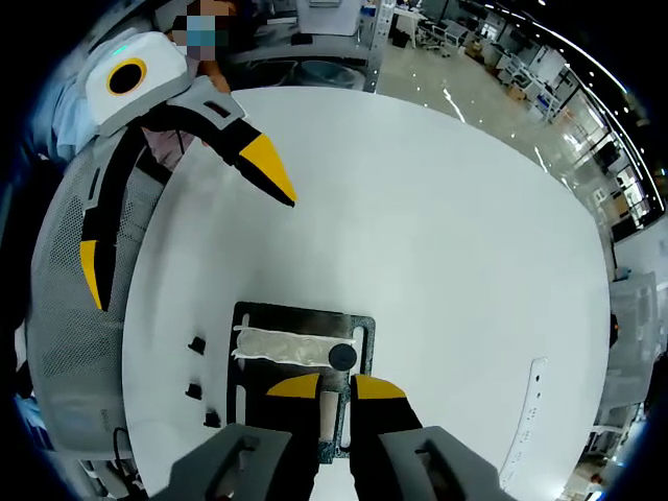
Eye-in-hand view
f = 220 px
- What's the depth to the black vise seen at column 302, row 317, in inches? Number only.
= 6.4
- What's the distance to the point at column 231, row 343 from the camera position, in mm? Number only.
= 188
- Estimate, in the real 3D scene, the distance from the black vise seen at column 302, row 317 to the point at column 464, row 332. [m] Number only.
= 0.184
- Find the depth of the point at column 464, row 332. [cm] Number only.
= 21.3
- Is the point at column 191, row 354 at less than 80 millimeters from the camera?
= No.
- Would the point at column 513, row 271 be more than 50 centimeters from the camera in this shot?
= No.
